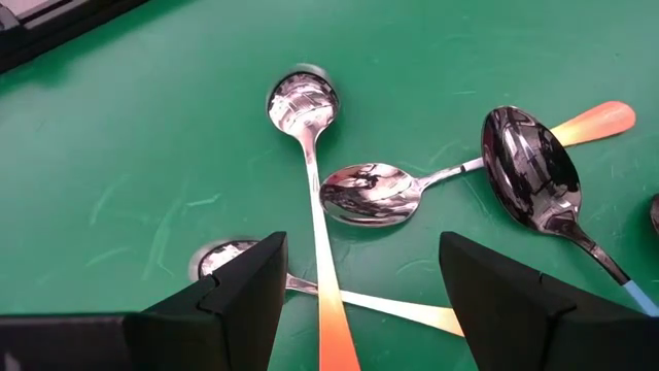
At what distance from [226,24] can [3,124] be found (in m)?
0.149

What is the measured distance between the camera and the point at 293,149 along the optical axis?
183 millimetres

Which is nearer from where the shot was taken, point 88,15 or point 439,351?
point 439,351

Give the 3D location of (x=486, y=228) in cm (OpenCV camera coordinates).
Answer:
(7.3, 1.9, 15.9)

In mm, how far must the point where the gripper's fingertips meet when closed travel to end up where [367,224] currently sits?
40

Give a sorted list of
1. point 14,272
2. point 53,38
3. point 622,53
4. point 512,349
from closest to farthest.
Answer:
point 512,349
point 14,272
point 622,53
point 53,38

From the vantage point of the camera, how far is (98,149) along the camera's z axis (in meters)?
0.190

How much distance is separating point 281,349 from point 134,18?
0.242 meters

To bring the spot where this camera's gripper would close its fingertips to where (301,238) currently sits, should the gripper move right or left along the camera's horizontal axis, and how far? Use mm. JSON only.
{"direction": "left", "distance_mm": 26}

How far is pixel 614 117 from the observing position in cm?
17.4

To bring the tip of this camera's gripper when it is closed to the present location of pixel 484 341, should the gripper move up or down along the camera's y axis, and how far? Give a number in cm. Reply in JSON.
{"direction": "down", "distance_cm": 1.8}

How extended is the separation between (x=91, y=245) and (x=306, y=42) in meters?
0.168

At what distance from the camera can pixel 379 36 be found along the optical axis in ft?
0.694

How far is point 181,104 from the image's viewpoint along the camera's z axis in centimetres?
20.0

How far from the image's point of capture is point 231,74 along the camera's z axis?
207mm

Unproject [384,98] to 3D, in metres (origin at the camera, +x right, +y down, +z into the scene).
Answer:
(0.030, -0.052, 0.193)

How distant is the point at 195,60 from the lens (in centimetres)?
21.4

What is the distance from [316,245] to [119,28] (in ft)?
0.699

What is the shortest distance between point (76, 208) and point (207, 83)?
10.0cm

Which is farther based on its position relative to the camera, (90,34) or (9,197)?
(90,34)

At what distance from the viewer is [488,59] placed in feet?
0.651

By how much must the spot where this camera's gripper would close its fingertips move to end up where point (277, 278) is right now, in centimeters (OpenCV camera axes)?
(-2.5, 0.5, -1.9)

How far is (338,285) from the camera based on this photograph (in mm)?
153

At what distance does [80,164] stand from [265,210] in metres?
0.113

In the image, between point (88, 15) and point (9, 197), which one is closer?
point (9, 197)

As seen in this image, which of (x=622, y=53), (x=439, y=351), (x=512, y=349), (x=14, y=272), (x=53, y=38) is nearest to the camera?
(x=512, y=349)

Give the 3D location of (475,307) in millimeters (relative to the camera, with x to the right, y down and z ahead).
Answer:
(36, 30, 84)
